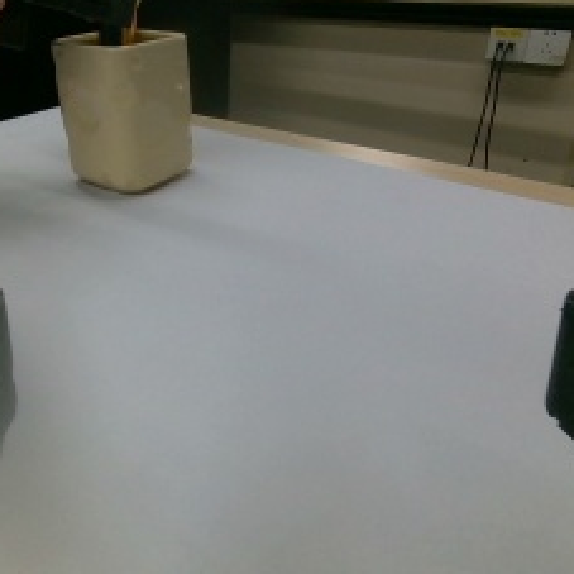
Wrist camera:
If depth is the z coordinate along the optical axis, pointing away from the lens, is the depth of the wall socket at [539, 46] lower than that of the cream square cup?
no
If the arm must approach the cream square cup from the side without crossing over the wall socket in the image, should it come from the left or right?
left
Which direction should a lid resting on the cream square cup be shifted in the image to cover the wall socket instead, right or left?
right
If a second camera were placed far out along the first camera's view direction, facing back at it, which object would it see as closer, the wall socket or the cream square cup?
the wall socket
